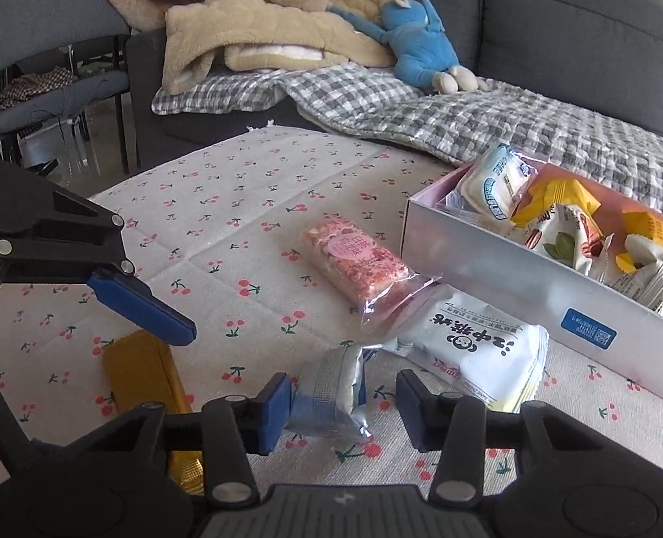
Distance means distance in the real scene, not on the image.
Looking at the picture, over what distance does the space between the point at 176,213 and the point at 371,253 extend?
0.19m

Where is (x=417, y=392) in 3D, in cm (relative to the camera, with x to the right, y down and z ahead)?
(2.6, 3.8, 11.1)

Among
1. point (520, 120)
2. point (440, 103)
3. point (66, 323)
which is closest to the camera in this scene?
point (66, 323)

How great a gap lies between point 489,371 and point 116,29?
1083mm

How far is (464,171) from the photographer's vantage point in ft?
0.90

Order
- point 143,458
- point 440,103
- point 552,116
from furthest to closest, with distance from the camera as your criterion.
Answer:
point 552,116, point 440,103, point 143,458

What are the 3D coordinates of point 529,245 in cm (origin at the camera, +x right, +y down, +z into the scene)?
(11.0, -1.4, 19.2)

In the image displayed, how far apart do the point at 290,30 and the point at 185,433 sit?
0.77 metres

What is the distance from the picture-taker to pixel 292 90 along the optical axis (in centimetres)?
51.3

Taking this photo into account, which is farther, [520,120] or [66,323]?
[520,120]

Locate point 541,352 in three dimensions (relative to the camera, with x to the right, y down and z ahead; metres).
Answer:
(0.103, 0.040, 0.164)

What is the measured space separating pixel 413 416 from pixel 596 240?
18.4 cm

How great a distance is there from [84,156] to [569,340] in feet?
8.38

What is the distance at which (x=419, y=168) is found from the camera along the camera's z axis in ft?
1.31

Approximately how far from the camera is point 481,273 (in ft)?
0.67

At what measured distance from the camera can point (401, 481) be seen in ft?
0.41

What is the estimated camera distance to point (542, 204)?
0.25 meters

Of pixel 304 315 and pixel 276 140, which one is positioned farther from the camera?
pixel 276 140

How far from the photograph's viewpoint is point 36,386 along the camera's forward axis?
0.16 m

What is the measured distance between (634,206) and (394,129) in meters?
0.28

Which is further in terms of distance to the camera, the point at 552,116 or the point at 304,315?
the point at 552,116

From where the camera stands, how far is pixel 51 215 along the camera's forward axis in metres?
0.13

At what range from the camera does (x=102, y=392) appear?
0.528 ft
